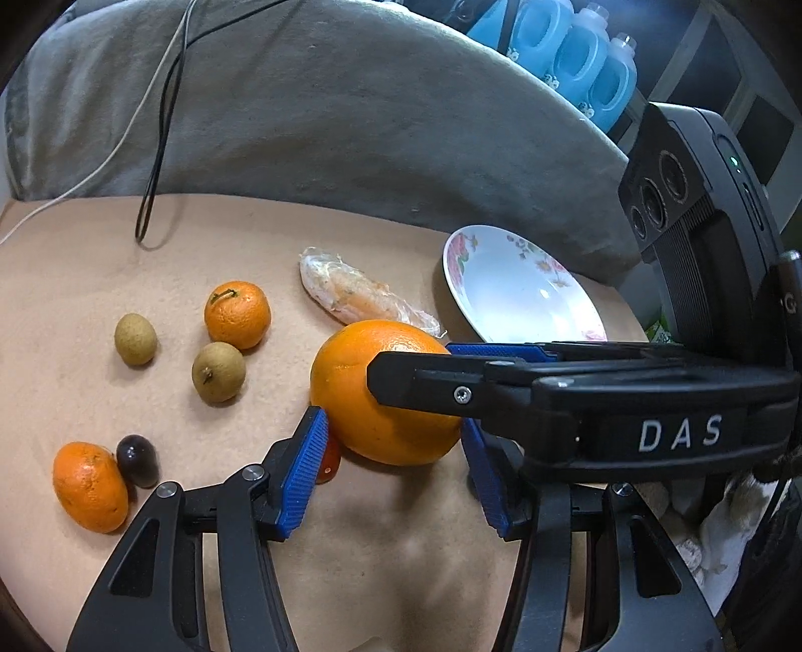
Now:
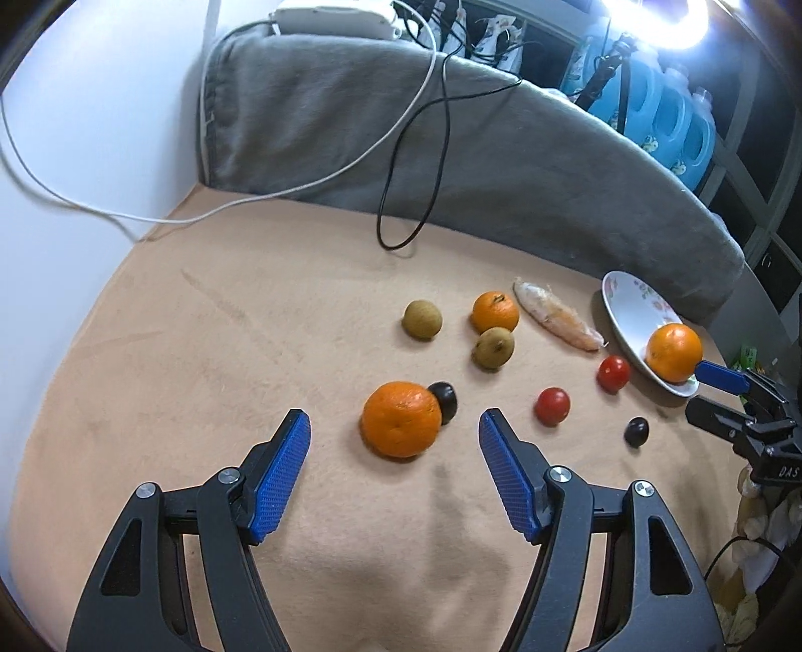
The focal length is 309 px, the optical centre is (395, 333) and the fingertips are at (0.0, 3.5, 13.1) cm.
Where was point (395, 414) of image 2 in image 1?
[61, 491]
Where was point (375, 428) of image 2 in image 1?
[62, 501]
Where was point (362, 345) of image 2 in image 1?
[79, 383]
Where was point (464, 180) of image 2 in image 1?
[242, 131]
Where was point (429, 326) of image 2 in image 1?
[134, 350]
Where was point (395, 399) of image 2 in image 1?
[58, 473]
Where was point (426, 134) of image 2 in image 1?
[190, 84]
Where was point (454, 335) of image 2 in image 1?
[181, 353]
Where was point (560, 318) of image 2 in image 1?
[352, 305]
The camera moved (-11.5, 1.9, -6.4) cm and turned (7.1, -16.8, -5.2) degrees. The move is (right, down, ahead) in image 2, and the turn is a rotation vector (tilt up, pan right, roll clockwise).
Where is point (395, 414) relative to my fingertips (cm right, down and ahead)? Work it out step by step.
Same point in image 1: (61, 491)
Lens distortion: too large to triangulate
Depth ≈ 14.3 cm
Right of the camera ≈ 0.0 cm
Down from the camera ≈ 3.9 cm
Offset = (right, down, depth) − fingertips = (0.0, 3.9, 14.3) − (0.0, 3.5, 13.1) = (0.0, 0.4, 1.2) cm
Would the fingertips close on that exact spot? maybe
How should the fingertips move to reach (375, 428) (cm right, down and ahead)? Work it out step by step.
Same point in image 1: (62, 501)
Lens distortion: too large to triangulate
Depth ≈ 14.6 cm
Right of the camera ≈ -1.0 cm
Down from the camera ≈ 4.7 cm
Offset = (right, down, depth) − fingertips = (-1.0, 4.7, 14.6) − (0.0, 3.5, 13.1) = (-1.0, 1.2, 1.5) cm
Would the fingertips close on that exact spot? maybe
